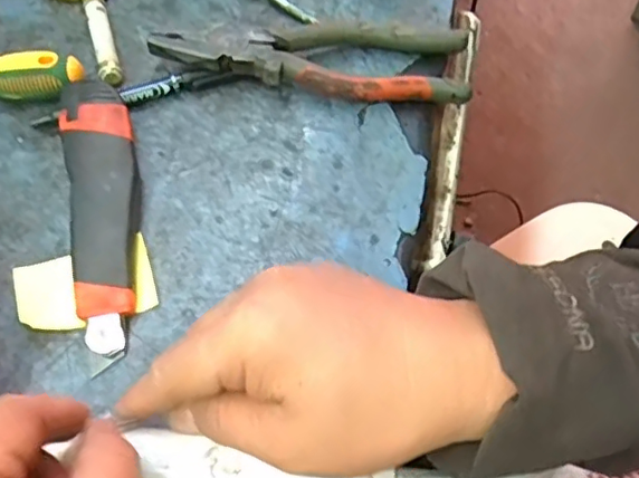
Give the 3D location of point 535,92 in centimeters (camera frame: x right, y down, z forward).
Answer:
(47.1, -32.0, 143.6)

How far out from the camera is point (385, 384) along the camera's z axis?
0.802 feet

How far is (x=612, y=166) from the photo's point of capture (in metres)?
1.339

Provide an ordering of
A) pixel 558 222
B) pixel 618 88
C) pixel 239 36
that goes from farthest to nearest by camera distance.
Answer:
pixel 618 88, pixel 558 222, pixel 239 36

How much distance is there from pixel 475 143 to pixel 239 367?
1.221 meters

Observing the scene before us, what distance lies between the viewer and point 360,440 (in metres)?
0.242

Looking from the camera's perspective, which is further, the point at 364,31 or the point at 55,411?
the point at 364,31

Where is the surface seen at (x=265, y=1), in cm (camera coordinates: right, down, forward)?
(-3.7, -16.1, 44.8)

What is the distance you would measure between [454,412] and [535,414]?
0.098 ft

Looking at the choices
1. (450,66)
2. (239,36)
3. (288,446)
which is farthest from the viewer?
(450,66)

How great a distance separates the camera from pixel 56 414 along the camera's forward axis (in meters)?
0.248

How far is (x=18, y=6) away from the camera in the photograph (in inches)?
17.85

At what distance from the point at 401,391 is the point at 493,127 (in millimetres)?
1238

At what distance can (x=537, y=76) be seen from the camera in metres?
1.461

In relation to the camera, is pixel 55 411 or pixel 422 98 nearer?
pixel 55 411

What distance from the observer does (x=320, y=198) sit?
14.76 inches

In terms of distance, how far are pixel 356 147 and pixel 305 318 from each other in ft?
0.548

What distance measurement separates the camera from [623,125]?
1407 millimetres

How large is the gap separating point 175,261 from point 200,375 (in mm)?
111

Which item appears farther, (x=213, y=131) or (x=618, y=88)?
(x=618, y=88)

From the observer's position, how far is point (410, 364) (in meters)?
0.248

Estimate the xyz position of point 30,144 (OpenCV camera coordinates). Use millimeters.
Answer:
(-172, -56, 392)

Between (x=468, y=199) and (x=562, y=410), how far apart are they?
1119 mm
